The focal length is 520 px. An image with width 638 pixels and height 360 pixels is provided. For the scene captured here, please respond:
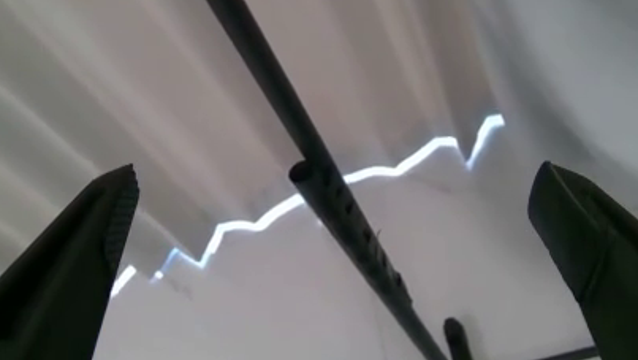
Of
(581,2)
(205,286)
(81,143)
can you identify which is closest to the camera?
(581,2)

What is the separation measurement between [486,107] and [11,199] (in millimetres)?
1179

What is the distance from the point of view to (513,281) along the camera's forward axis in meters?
1.057

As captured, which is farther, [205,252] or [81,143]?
[205,252]

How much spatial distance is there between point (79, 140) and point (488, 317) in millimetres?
960

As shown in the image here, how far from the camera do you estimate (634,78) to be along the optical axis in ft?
1.380

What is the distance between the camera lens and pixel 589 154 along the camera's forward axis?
491 mm

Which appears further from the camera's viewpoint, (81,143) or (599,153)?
(81,143)

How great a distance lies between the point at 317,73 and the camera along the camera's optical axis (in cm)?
112.1

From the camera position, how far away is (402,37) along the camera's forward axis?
1089mm

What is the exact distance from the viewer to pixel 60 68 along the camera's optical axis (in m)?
1.030

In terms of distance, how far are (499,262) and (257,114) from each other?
0.607 metres

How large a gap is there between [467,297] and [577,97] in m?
0.703

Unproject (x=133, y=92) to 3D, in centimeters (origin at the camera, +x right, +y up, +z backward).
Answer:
(-40.0, 18.7, -109.4)

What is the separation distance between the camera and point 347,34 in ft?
3.484

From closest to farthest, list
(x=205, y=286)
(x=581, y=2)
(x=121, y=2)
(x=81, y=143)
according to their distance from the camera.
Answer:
(x=581, y=2) < (x=121, y=2) < (x=81, y=143) < (x=205, y=286)

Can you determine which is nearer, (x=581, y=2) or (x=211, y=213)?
(x=581, y=2)

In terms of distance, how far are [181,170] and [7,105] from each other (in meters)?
0.407

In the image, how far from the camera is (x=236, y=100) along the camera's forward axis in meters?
1.109

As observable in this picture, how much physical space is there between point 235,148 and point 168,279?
0.491m

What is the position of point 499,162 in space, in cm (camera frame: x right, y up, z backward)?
(42.8, 4.0, -124.8)

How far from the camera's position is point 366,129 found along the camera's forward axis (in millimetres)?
1244

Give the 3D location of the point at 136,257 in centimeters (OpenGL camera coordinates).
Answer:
(-51.5, -22.1, -142.2)
